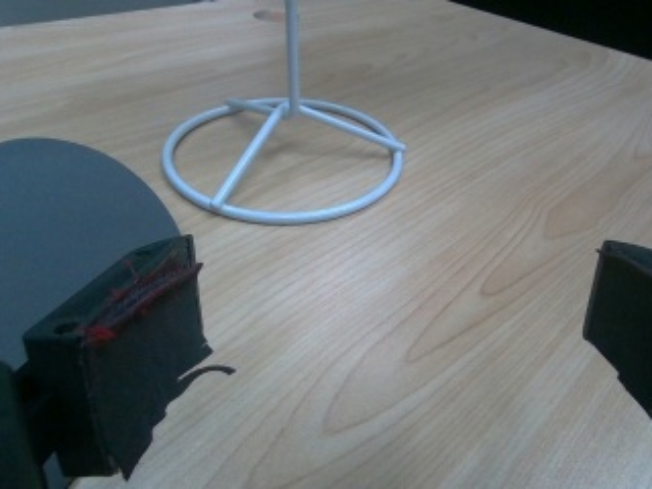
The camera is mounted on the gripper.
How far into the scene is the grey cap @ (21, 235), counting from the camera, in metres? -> 0.155 metres
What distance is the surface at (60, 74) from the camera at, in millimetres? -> 341 millimetres
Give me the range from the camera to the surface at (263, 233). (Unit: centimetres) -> 21.0 centimetres
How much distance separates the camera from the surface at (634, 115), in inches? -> 13.2 inches
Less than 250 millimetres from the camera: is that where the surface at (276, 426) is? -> yes
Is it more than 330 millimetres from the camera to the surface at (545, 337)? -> no
